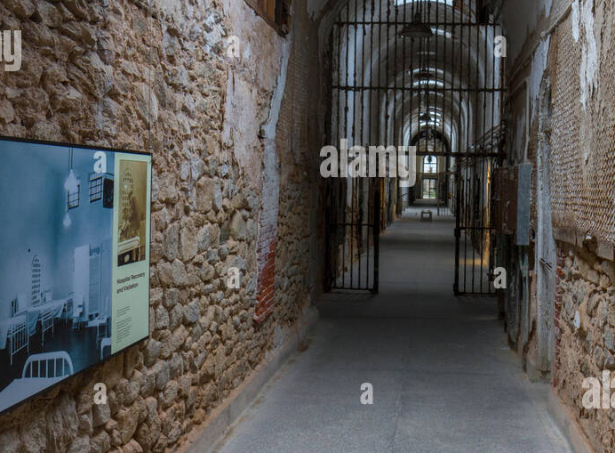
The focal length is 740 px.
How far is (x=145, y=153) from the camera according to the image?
4020mm

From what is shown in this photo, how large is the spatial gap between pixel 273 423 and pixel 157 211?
7.62 feet

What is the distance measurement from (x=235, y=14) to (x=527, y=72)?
355 cm

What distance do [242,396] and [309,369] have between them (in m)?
1.50

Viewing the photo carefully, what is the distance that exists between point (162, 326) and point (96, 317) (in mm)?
943

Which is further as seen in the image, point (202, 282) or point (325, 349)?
point (325, 349)

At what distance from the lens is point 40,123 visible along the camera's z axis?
3.07m

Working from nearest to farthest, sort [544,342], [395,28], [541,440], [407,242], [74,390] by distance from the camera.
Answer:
[74,390], [541,440], [544,342], [395,28], [407,242]

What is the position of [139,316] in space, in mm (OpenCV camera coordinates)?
(-883, 475, 4038)

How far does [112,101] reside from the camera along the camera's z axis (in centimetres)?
371

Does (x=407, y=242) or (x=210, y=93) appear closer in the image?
(x=210, y=93)

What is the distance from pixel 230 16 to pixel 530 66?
351 cm

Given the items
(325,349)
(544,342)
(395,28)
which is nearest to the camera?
(544,342)

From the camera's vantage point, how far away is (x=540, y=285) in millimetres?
6754

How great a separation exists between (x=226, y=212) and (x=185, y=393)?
1459mm

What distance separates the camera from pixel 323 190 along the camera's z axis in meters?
10.7

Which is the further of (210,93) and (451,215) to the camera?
(451,215)

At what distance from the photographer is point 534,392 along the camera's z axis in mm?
6538

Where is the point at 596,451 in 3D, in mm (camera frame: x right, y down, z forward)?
(1829, 1421, 4589)

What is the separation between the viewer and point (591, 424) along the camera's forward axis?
476 centimetres

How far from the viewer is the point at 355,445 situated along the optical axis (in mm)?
5343

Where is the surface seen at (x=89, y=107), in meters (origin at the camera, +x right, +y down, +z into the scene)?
(-0.99, -0.55, 3.47)

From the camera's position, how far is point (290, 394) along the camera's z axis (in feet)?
21.9
